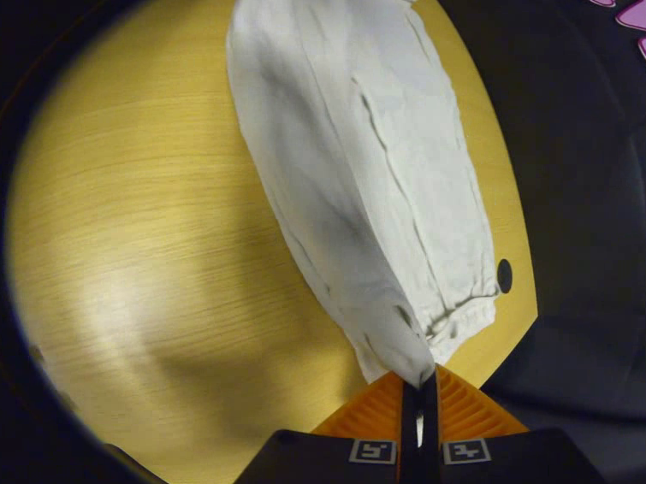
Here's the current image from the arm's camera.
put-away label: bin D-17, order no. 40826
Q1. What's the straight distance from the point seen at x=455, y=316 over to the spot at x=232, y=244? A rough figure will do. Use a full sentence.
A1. Measured point to point, the point seen at x=455, y=316 and the spot at x=232, y=244 are 225 millimetres apart.

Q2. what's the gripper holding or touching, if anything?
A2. a piece of white fabric

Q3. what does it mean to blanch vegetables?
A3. boil them briefly, then cool them in ice water

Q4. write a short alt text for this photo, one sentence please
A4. a gripper with orange fingers at the end of a piece of white fabric on a light wooden surface.

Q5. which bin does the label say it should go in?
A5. bin D-17

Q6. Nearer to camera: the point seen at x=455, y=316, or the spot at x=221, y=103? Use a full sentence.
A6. Comparing how far the point seen at x=455, y=316 and the spot at x=221, y=103 are from the camera, the nearer is the spot at x=221, y=103.

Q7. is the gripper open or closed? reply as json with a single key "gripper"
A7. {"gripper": "closed"}

